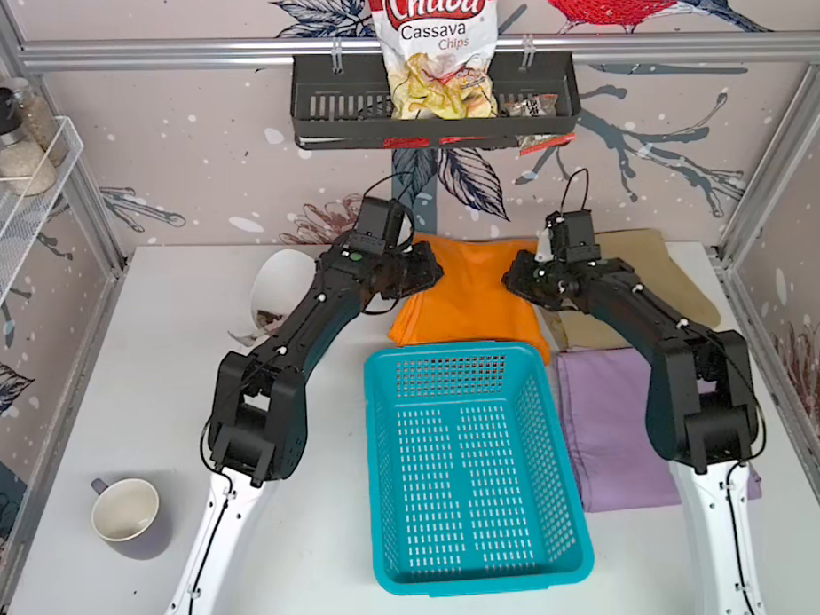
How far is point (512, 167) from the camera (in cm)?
116.1
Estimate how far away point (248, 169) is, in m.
1.142
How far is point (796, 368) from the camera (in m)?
1.087
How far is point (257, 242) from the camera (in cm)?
126.8
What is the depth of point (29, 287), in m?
1.022
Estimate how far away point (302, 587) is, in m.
0.875
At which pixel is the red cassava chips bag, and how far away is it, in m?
(438, 51), 0.852 m
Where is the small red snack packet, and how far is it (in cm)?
(560, 139), 91.0 cm
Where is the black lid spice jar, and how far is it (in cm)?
(25, 170), 84.4 cm
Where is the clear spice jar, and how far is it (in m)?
(42, 122), 0.871 m
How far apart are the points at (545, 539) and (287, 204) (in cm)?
72.7
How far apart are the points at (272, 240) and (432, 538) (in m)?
0.652
